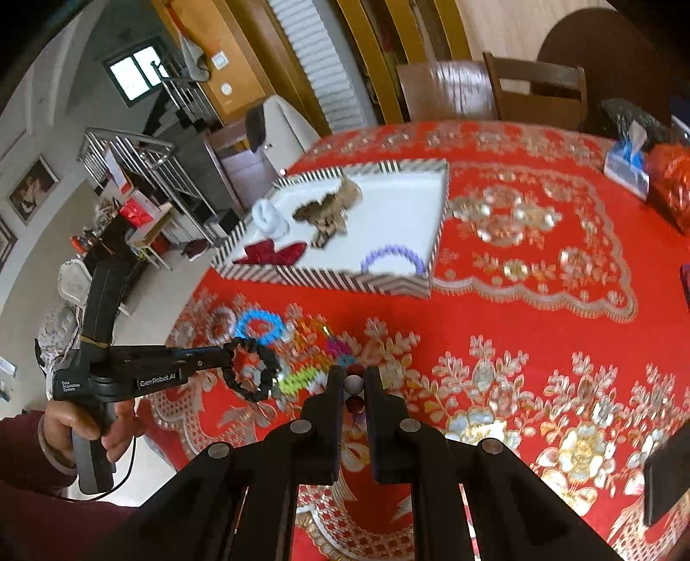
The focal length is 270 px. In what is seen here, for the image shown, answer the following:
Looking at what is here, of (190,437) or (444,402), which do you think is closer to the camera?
(444,402)

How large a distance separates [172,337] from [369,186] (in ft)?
1.358

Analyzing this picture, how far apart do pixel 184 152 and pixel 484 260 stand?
11.419 feet

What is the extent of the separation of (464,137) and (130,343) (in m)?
2.768

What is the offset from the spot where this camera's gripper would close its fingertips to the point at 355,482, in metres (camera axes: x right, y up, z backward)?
(0.005, -0.108, -0.055)

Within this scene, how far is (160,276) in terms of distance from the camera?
2.310 m

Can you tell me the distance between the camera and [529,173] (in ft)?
1.047

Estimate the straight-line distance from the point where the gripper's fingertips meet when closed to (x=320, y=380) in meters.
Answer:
0.126

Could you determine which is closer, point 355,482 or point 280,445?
point 280,445

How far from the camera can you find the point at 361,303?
28.4 cm

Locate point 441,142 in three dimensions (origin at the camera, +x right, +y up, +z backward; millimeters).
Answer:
(192, 336, -446)

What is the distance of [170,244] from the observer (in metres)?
2.654

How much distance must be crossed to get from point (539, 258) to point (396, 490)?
27.3 centimetres

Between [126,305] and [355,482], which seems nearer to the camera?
[355,482]

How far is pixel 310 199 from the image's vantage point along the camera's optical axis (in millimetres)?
445

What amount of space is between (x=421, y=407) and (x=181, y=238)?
3073 mm

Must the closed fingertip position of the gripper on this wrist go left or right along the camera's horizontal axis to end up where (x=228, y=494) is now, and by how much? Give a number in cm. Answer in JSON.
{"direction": "left", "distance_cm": 3.1}

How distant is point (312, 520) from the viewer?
172 mm

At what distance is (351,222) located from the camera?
0.367 metres

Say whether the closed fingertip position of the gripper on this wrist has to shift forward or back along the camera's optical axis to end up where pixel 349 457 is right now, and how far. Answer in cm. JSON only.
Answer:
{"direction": "forward", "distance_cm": 6.9}

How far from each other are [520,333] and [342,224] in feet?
0.843

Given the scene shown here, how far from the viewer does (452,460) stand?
56 mm

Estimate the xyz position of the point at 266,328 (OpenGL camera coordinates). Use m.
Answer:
(-0.097, -0.026, -0.307)

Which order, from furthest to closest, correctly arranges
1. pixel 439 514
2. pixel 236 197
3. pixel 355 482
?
pixel 236 197 → pixel 355 482 → pixel 439 514

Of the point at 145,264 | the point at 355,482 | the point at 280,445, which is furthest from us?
the point at 145,264

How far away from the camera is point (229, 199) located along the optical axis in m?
2.204

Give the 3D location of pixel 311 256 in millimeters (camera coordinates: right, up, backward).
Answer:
(-49, 67, -352)
